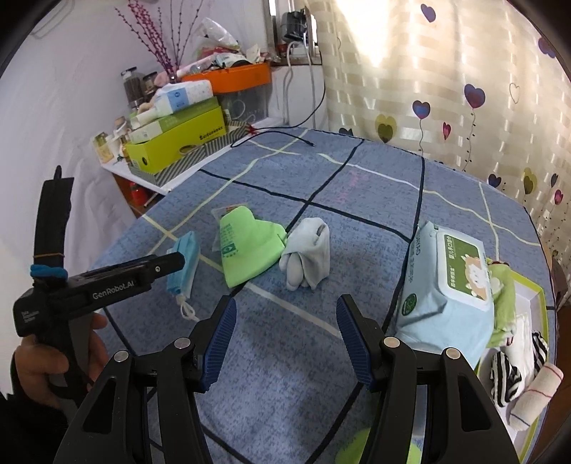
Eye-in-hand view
Q1. width check, the green cloth at [250, 242] vs 0.2 metres: is it wider
True or false?
A1. false

Q2. What is the distance between the camera and the green cloth at [250, 242]? A rough figure will do.
A2. approx. 0.27 metres

Q3. what is distance of the orange bin to the camera
A rough figure will do.
A3. approx. 0.49 metres

